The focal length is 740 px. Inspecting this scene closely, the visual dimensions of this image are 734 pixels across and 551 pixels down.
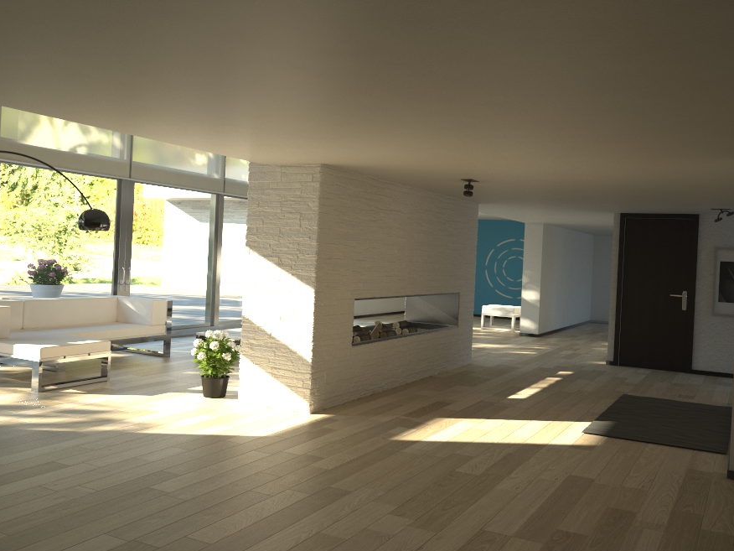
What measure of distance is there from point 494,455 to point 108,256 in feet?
20.1

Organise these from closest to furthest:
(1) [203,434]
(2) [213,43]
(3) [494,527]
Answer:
1. (2) [213,43]
2. (3) [494,527]
3. (1) [203,434]

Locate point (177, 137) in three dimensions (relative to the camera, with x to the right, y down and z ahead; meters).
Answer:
(-1.22, -0.88, 4.75)

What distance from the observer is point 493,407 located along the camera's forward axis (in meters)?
6.45

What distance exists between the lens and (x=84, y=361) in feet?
25.8

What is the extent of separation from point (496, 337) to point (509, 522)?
8.92m

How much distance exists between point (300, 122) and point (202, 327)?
731cm

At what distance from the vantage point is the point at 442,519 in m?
3.61

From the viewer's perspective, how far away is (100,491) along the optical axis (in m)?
3.77

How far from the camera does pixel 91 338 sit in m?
6.88

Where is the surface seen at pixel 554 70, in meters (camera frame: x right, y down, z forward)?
(0.68, -0.74, 2.68)

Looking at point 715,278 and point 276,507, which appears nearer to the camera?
point 276,507

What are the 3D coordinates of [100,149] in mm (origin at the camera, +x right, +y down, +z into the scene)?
(-3216, -1519, 8919)

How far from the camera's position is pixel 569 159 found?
16.2 feet

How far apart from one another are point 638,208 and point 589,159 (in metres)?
4.12

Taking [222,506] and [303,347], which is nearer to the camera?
[222,506]

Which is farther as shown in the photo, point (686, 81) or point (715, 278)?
point (715, 278)

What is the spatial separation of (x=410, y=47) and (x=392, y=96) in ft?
2.50

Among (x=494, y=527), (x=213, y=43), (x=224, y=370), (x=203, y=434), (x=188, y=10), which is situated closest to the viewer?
(x=188, y=10)

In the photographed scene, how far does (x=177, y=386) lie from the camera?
6.71 meters

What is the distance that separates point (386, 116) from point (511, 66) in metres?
1.14

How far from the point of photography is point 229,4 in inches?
83.2

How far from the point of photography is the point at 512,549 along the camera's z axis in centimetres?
328
